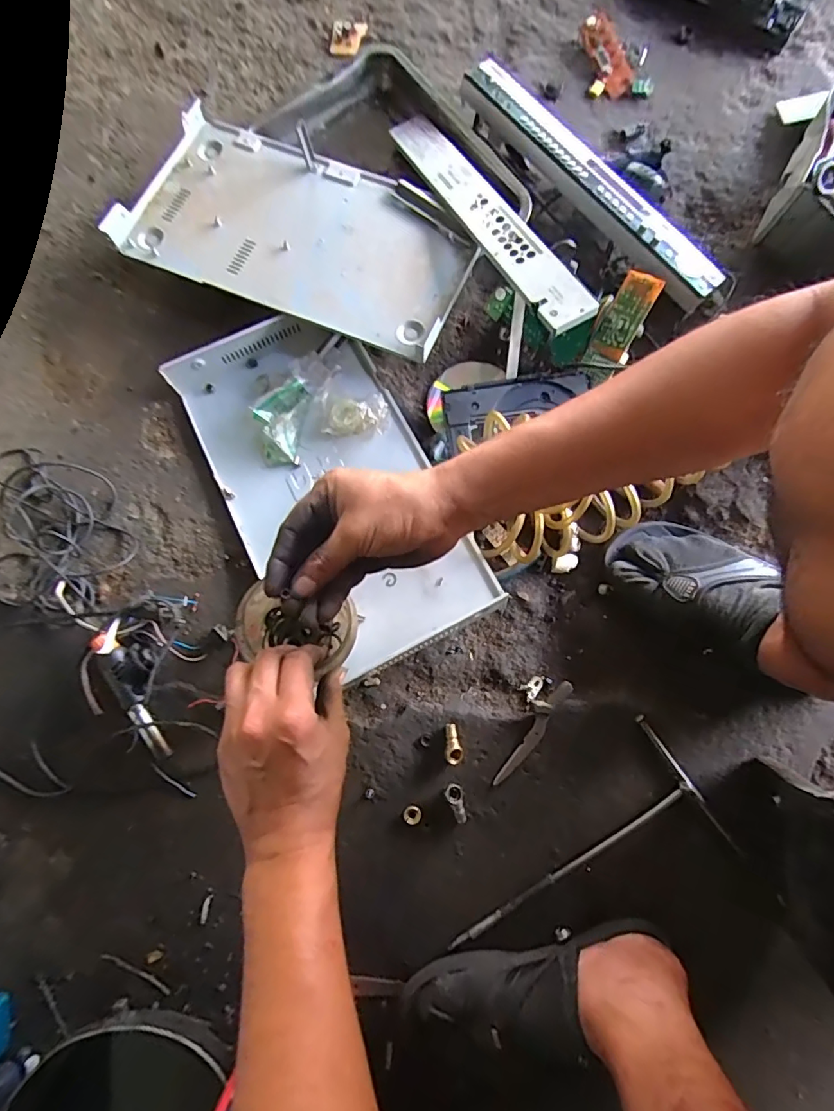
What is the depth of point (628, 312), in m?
0.579
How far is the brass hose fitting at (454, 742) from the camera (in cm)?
55.7
